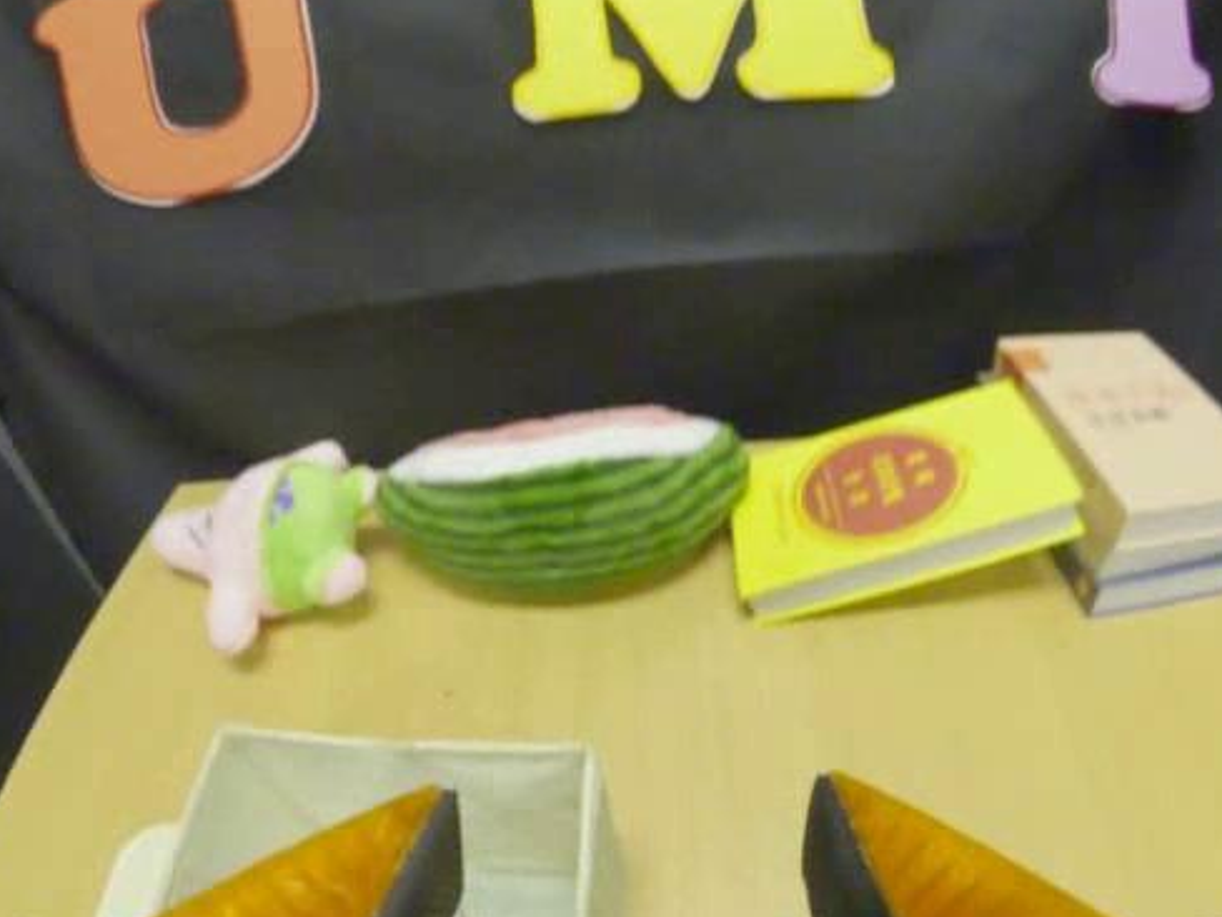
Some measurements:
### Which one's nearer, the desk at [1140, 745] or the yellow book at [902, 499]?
desk

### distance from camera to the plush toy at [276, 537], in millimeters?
541

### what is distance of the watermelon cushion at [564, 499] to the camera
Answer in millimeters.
571

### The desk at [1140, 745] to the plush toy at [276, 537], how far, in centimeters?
61.4

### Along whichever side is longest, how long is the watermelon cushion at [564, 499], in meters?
0.273

